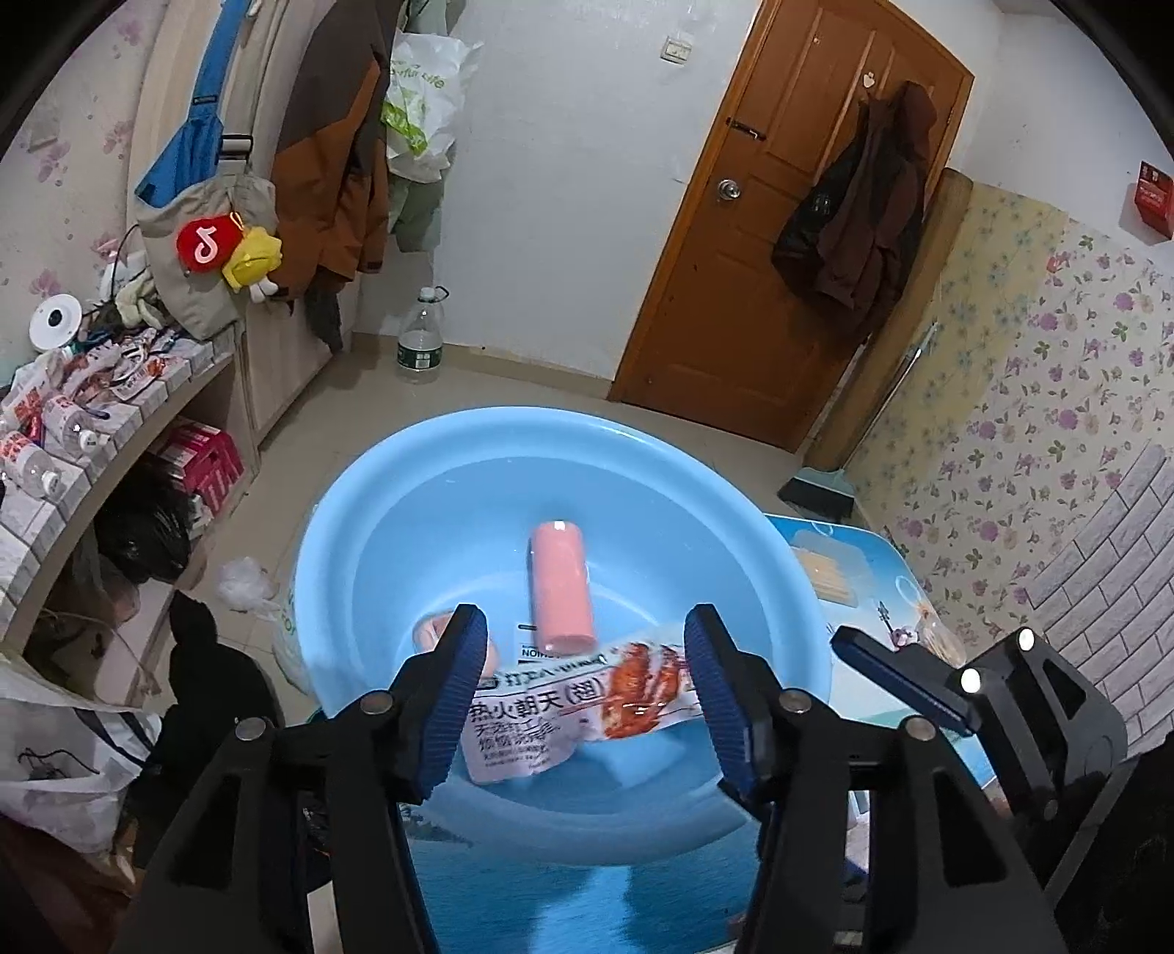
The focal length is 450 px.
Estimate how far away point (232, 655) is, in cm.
57.3
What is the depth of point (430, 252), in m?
1.26
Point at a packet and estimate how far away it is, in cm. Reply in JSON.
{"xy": [527, 720], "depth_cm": 21.2}
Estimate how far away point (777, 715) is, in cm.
7.3
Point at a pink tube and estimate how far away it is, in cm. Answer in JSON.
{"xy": [564, 624], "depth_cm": 24.7}
